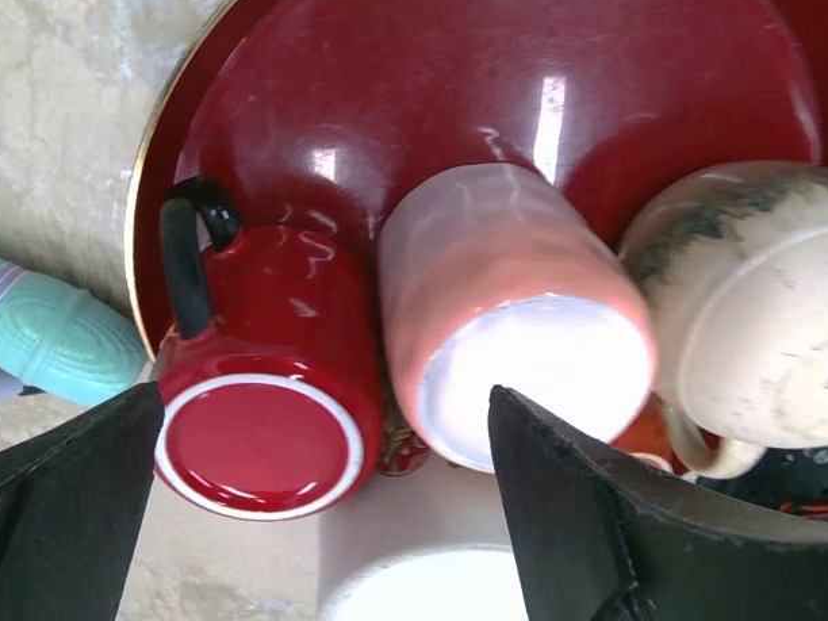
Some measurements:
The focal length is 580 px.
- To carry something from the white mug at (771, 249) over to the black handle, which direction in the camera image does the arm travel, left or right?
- left
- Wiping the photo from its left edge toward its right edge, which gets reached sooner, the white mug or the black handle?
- the black handle
